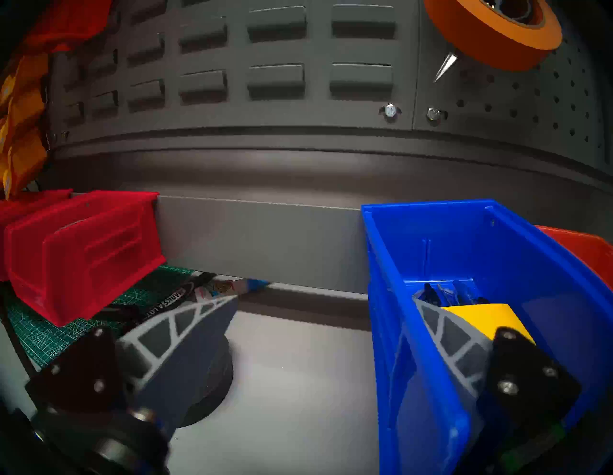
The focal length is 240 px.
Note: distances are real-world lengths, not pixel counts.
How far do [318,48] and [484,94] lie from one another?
0.475 ft

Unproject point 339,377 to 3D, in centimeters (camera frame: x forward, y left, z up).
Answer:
(21.8, -3.7, -14.0)

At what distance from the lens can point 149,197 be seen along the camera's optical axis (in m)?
0.217

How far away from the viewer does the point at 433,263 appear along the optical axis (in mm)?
199

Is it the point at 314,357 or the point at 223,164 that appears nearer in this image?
the point at 314,357

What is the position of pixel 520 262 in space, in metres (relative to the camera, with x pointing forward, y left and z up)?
(0.131, -0.143, -0.018)

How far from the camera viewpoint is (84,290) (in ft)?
0.509

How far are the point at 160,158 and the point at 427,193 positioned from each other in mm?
401

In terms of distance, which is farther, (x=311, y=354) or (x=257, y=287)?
(x=257, y=287)

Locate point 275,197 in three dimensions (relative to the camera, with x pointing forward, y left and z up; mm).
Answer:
(343, 40, 57)

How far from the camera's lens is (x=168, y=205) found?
0.224 m

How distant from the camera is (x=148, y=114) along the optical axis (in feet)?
0.738

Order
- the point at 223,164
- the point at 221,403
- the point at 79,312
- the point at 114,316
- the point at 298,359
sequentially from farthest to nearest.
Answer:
1. the point at 223,164
2. the point at 114,316
3. the point at 298,359
4. the point at 221,403
5. the point at 79,312

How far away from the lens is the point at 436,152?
19.2 cm

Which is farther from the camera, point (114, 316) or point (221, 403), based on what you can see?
point (114, 316)

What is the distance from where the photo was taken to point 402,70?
171 millimetres

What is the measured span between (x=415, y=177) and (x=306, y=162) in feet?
0.472

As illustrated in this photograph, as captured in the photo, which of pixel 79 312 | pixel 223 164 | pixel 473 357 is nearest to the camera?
pixel 473 357

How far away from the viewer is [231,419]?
17.5 centimetres

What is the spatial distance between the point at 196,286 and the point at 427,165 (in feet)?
1.160

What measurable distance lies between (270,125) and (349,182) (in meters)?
0.142

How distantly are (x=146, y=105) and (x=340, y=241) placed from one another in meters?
0.248

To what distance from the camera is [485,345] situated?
0.207ft
